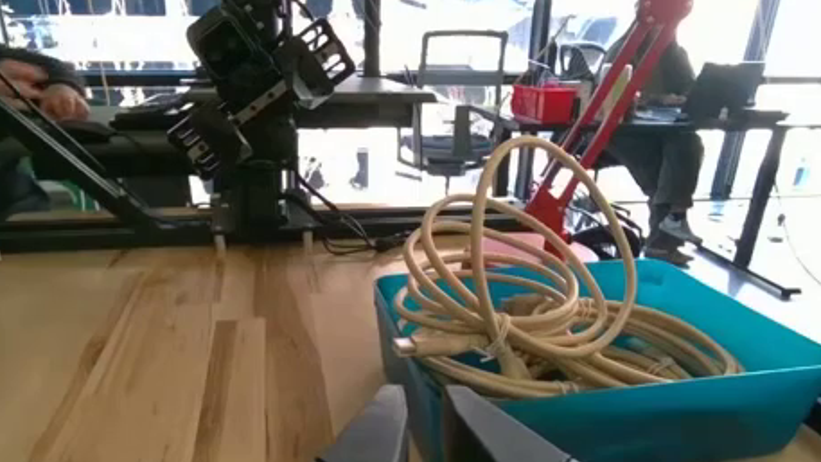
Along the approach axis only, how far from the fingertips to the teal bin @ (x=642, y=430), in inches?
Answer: 7.6in
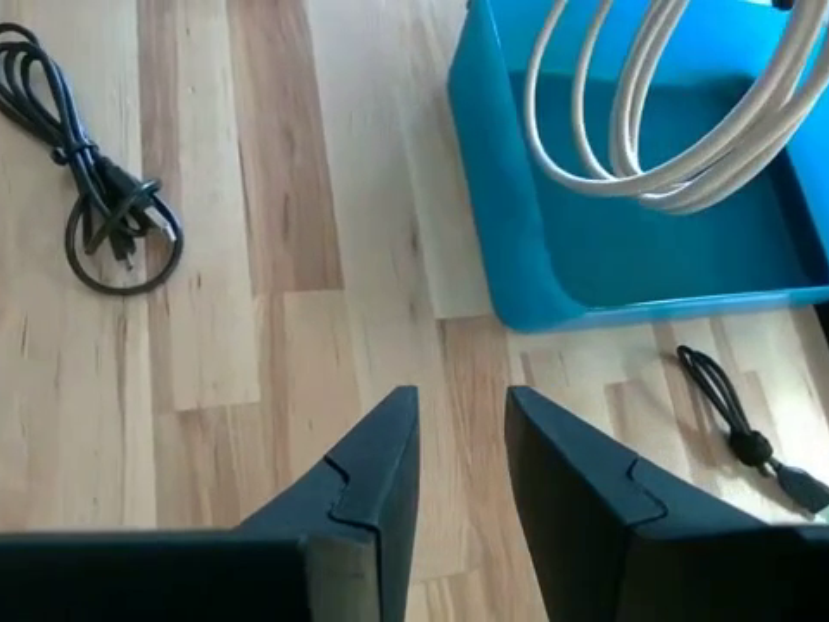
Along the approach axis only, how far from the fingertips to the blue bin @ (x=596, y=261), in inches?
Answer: 8.8in
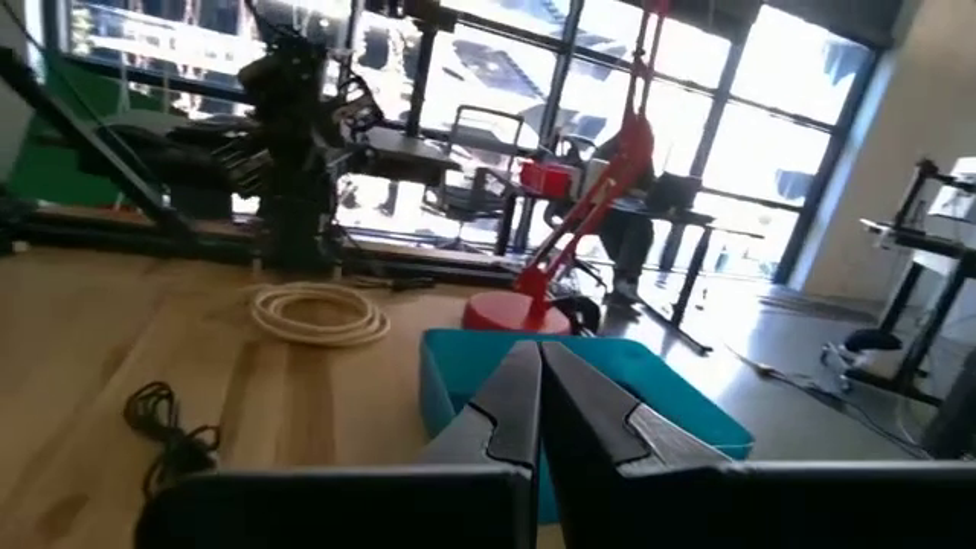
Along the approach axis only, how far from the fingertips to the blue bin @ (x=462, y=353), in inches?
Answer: 13.2in
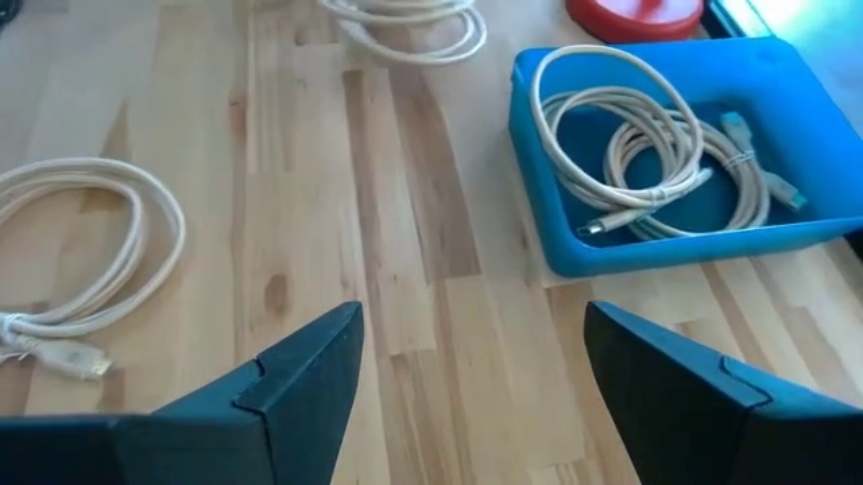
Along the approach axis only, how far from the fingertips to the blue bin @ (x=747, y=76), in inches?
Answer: 13.5in
